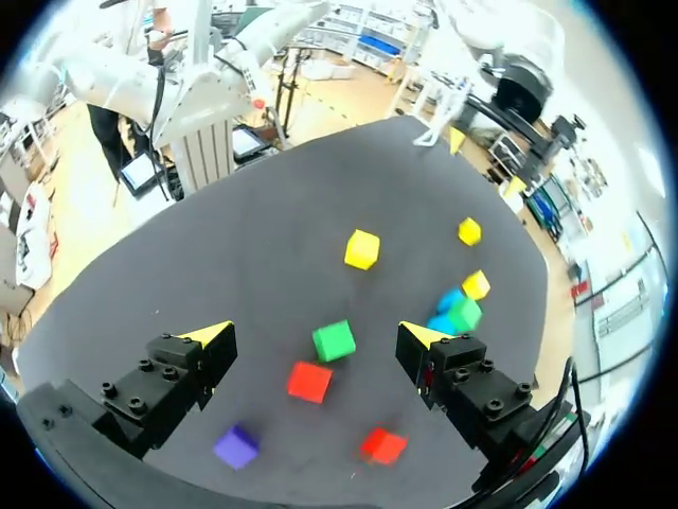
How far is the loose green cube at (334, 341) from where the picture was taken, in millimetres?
Looks like 194 mm.
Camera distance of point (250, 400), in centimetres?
It's 17.1 cm away.
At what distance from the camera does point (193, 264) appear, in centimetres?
Roughly 22.0 cm.
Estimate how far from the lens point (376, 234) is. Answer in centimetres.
Around 30.5 cm.
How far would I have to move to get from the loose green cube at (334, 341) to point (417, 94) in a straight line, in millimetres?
That's roughly 4239 mm.
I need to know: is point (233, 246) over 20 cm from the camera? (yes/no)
yes
